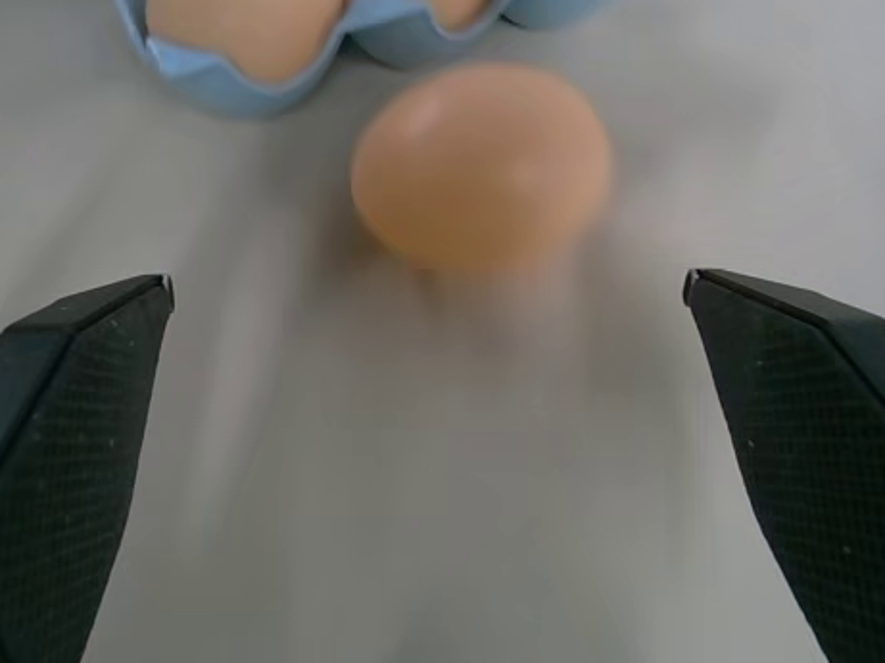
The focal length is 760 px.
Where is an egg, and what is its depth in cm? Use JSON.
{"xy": [478, 171], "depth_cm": 12.6}
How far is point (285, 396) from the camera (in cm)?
13.1
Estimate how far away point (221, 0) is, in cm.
14.9
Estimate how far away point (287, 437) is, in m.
0.125
